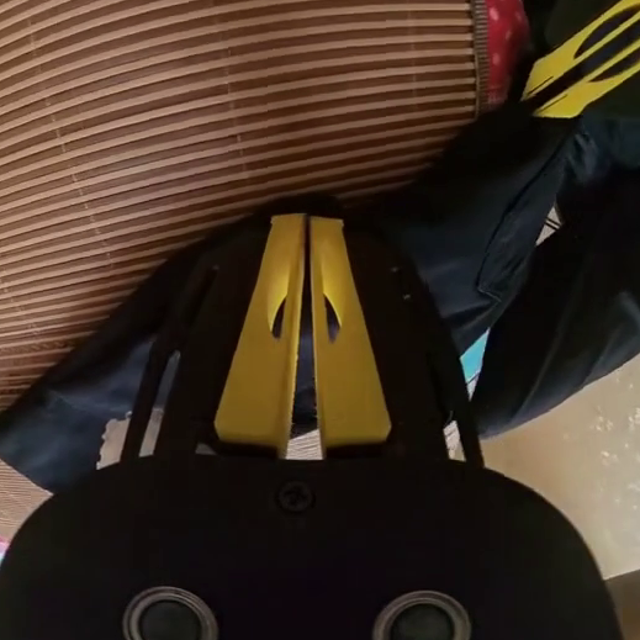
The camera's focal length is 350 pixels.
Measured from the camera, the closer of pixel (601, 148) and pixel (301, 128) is pixel (301, 128).
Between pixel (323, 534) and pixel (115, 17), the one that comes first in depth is pixel (323, 534).
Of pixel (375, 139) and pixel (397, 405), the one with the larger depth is pixel (375, 139).
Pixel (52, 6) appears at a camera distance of 86 millimetres.
